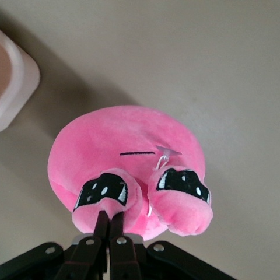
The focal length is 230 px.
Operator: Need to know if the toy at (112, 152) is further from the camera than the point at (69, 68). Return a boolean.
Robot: False
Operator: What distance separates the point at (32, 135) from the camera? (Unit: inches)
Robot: Around 19.9 in
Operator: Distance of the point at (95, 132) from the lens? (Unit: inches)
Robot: Around 8.5 in
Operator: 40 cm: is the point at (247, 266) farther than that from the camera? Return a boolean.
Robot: True
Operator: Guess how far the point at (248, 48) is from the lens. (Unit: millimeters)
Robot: Around 469 mm
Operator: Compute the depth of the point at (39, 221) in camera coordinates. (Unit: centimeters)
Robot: Around 54.9 cm
